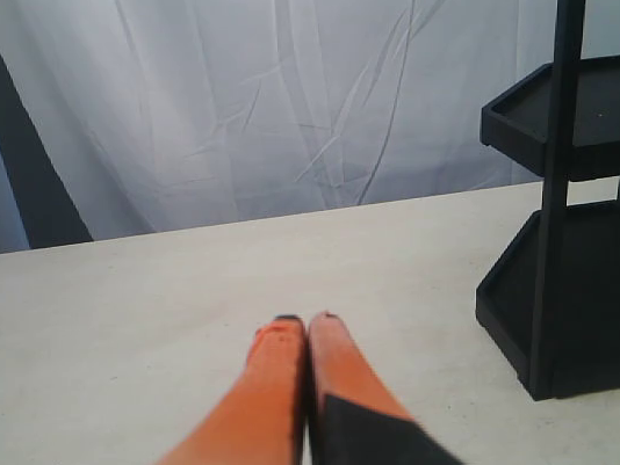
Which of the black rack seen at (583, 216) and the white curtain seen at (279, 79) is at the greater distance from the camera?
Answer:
That would be the white curtain.
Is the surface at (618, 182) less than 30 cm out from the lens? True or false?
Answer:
False.
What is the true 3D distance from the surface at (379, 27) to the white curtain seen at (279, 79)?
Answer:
The distance is about 14.1 cm.
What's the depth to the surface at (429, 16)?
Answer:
70.4 cm from the camera.
